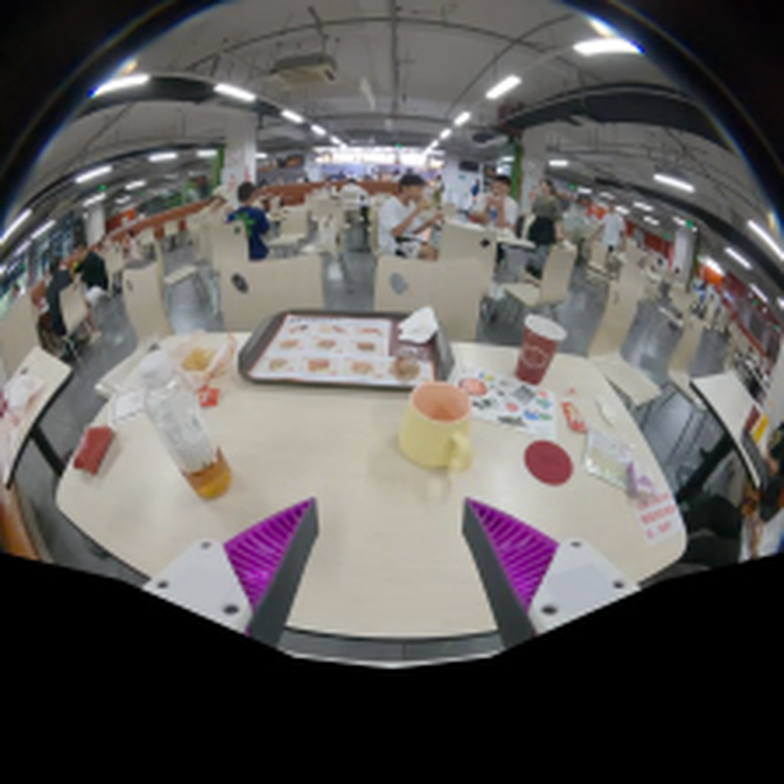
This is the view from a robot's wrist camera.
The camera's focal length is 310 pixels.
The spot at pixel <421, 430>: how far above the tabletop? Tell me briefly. Relative to the tabletop, the height of the spot at pixel <421, 430> is 67 mm.
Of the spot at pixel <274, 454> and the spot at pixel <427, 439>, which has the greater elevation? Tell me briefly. The one that's higher is the spot at pixel <427, 439>.
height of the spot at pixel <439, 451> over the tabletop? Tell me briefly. The spot at pixel <439, 451> is 38 mm above the tabletop.
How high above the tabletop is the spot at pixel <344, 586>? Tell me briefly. The spot at pixel <344, 586> is 0 mm above the tabletop.
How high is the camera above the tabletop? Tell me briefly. The camera is 350 mm above the tabletop.
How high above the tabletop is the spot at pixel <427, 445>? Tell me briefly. Relative to the tabletop, the height of the spot at pixel <427, 445> is 45 mm.
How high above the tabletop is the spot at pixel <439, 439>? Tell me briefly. Relative to the tabletop, the height of the spot at pixel <439, 439> is 61 mm.
